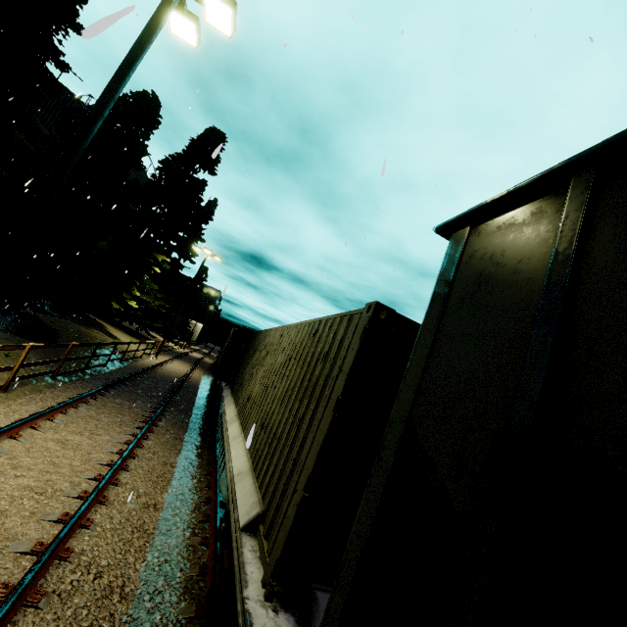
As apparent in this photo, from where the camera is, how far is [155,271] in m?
31.2

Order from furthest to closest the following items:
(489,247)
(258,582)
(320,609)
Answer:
(258,582), (320,609), (489,247)

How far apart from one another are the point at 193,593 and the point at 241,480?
1563mm

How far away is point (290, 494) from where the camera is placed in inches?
119

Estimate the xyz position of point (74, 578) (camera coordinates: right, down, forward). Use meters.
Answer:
(-2.83, 3.14, 3.71)

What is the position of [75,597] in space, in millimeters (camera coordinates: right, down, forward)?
(-2667, 3184, 3520)

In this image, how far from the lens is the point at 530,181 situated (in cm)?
132

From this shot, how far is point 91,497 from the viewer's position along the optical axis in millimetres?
4926

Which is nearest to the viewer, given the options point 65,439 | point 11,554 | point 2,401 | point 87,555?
point 11,554

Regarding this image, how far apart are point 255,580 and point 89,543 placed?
3.16 m

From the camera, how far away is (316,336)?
4594mm

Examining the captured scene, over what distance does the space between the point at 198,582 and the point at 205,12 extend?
10781 mm

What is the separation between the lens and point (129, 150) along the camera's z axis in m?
14.6

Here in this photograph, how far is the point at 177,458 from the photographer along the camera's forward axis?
8422 millimetres

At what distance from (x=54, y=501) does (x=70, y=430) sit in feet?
9.83

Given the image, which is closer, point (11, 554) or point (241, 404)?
point (11, 554)

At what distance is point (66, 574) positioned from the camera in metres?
3.71

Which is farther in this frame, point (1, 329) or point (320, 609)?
point (1, 329)

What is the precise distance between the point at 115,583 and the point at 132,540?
889mm

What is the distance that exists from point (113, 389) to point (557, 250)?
14.1m

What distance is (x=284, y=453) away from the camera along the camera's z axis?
3.75 metres

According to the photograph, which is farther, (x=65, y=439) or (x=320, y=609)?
(x=65, y=439)

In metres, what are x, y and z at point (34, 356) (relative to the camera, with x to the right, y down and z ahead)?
(-9.60, 1.47, 10.80)
